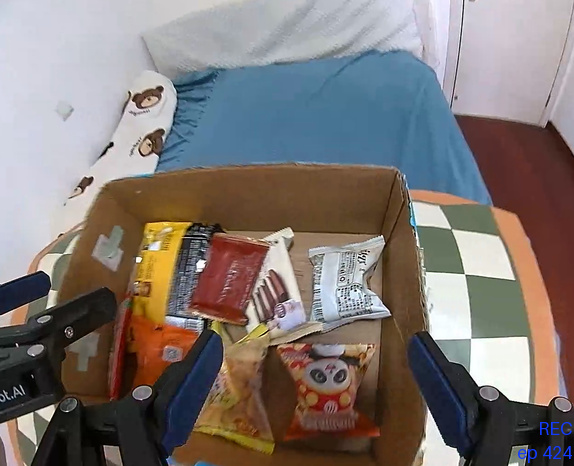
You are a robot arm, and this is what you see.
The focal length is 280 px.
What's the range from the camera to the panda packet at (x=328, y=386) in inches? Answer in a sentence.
The panda packet at (x=328, y=386) lies at roughly 8.0 in from the camera.
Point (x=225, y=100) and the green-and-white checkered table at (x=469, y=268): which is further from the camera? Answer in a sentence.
Of the two, point (x=225, y=100) and the green-and-white checkered table at (x=469, y=268), the farther is point (x=225, y=100).
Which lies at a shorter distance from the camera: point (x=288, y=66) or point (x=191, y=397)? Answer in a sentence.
Of point (x=288, y=66) and point (x=191, y=397), the one in front from the camera's view is point (x=191, y=397).
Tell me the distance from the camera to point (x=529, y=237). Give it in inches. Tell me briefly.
Measured from the camera, point (x=529, y=237) is 40.2 in away.
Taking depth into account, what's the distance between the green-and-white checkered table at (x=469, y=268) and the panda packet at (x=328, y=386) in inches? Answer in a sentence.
Going straight from the green-and-white checkered table at (x=469, y=268) to the panda packet at (x=328, y=386) covers 8.3 in.
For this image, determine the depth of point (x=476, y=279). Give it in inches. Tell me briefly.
Measured from the camera, point (x=476, y=279) is 10.5 in away.
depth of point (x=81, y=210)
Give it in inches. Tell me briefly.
In camera coordinates, point (x=81, y=210) has a depth of 35.4 in.
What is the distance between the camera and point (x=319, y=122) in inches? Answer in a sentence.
Seen from the camera, point (x=319, y=122) lies at a depth of 39.0 in.
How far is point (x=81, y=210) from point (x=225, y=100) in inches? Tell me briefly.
The Euclidean distance from point (x=81, y=210) to point (x=225, y=100) measures 31.5 in.
